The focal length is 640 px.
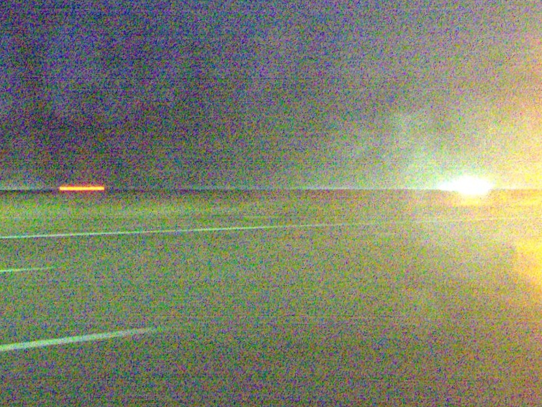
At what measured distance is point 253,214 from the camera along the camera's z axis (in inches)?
651

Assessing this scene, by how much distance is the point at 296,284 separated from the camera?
26.2 feet

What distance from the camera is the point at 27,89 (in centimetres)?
6087

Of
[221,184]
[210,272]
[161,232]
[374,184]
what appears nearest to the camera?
[210,272]

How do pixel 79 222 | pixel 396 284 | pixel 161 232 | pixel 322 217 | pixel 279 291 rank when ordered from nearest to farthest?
1. pixel 279 291
2. pixel 396 284
3. pixel 161 232
4. pixel 79 222
5. pixel 322 217

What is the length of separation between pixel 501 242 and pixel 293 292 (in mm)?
6680

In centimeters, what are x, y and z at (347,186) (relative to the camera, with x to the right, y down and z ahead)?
(215, -48, 1849)

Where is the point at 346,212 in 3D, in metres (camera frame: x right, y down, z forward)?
(2.10, 0.23, 18.37)

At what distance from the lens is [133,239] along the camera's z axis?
11322 mm

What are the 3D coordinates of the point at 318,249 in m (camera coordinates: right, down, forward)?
(0.78, 0.73, 10.95)

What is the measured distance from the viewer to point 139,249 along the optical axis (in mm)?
10229

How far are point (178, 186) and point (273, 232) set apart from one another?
20.9 ft

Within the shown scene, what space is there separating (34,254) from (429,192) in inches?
542

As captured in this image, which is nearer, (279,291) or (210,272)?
(279,291)

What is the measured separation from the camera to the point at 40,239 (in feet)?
36.5

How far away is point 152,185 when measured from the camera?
59.5 feet

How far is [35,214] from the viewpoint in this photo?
13.4 m

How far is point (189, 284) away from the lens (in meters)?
7.76

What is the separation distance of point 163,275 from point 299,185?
13167 millimetres

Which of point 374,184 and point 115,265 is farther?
point 374,184

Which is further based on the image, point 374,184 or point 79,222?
point 374,184

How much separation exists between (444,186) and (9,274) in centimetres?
1560

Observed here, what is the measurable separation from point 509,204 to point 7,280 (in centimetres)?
1858
